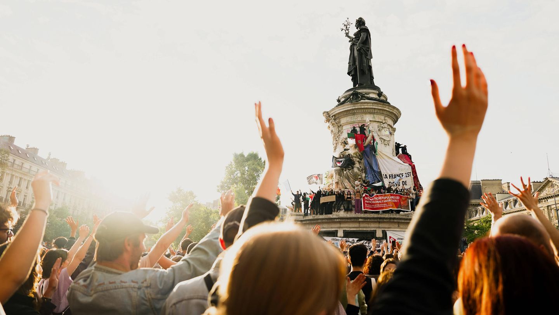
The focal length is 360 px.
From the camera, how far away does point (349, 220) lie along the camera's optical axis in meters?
22.3

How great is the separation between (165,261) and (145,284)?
155 centimetres

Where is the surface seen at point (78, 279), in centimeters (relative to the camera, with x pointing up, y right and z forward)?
(-91, -149, 266)

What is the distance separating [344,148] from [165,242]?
2369 cm

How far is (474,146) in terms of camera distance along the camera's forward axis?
130 cm

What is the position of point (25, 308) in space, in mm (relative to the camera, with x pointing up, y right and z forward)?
(-1203, -2030, 2859)

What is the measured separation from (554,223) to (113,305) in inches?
2066

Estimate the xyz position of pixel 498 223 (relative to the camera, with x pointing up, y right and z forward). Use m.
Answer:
(-0.45, 1.48, 2.43)

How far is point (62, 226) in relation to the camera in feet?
155

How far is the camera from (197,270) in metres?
2.79

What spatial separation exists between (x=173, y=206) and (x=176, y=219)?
117 inches

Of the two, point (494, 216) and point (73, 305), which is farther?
point (494, 216)

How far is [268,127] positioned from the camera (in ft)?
7.04

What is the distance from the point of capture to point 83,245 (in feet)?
15.2

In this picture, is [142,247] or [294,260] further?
[142,247]

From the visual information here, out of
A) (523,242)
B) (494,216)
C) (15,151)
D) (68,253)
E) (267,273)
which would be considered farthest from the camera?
(15,151)

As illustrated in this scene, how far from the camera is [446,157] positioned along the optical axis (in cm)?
129

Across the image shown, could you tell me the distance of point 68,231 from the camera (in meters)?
48.7

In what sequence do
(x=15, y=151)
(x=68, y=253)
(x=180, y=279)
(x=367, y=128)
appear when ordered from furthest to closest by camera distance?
(x=15, y=151)
(x=367, y=128)
(x=68, y=253)
(x=180, y=279)

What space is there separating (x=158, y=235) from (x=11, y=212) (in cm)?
4316

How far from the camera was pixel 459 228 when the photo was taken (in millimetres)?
1193

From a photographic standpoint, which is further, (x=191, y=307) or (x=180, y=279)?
(x=180, y=279)

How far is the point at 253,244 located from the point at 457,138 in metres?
0.83
